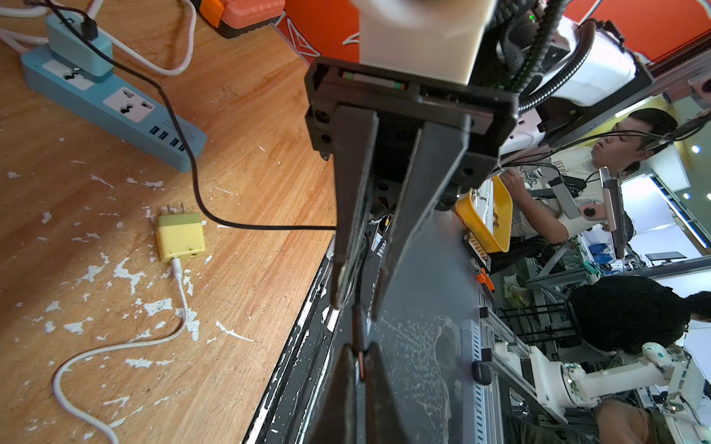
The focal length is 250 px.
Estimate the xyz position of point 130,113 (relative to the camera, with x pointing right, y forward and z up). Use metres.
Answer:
(-0.262, 0.283, 0.108)

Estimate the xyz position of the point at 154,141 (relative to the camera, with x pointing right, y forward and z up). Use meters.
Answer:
(-0.241, 0.292, 0.080)

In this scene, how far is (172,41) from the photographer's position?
38.6 cm

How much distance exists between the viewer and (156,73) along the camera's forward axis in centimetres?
35.1

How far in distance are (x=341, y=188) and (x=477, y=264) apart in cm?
79.9

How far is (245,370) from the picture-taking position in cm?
29.0

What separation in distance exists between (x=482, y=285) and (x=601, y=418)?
0.420 metres

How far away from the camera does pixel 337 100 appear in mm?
131

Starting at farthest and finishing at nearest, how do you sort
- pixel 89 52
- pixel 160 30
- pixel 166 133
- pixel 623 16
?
pixel 623 16
pixel 160 30
pixel 166 133
pixel 89 52

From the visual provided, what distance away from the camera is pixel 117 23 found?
34.0 centimetres

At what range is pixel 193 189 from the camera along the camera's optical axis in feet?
1.070

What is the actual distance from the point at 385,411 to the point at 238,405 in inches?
11.47

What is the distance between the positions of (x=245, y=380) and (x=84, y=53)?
0.358 meters

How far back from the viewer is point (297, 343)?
0.342 metres

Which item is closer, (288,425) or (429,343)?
(288,425)

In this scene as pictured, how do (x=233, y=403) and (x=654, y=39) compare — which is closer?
(x=233, y=403)

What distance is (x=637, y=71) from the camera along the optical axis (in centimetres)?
28.4
